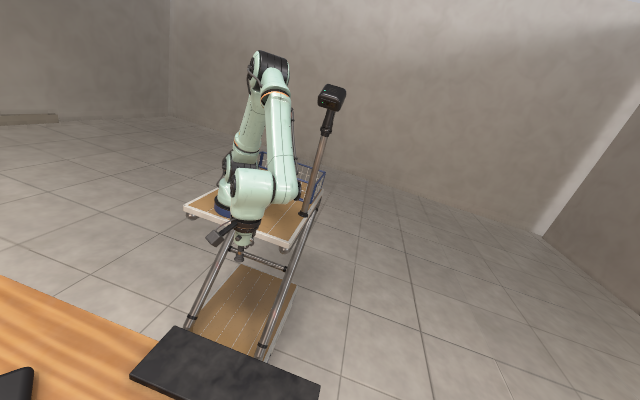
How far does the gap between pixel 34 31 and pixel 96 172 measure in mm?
2372

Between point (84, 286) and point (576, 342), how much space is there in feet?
13.752

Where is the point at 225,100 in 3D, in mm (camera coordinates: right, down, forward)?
(-2178, -2293, 5762)

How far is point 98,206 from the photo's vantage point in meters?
2.372

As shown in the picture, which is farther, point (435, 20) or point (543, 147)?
point (543, 147)

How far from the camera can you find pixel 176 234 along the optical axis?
2.309 metres

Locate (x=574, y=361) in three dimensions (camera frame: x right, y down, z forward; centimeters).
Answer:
(223.3, 141.7, 219.4)

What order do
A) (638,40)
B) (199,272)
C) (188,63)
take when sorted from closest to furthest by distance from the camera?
(199,272), (638,40), (188,63)

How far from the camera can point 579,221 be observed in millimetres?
4516

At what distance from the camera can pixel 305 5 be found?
4796 mm

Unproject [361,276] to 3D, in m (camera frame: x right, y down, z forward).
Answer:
(0.411, 0.757, 2.474)

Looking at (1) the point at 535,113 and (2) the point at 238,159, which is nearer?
(2) the point at 238,159

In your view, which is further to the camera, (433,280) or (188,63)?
(188,63)

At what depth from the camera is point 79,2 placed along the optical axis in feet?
12.252

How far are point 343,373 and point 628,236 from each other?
492.6 centimetres

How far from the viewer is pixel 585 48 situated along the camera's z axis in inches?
164.57

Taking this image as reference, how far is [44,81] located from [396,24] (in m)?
5.709

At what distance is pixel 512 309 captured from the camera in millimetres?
2648

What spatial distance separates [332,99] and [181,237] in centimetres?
203.2

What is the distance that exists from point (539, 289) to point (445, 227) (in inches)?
56.62

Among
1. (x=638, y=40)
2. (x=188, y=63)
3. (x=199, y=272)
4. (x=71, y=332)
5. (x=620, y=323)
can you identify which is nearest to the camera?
(x=71, y=332)

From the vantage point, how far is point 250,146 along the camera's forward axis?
2.889ft

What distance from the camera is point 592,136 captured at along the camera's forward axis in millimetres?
4571
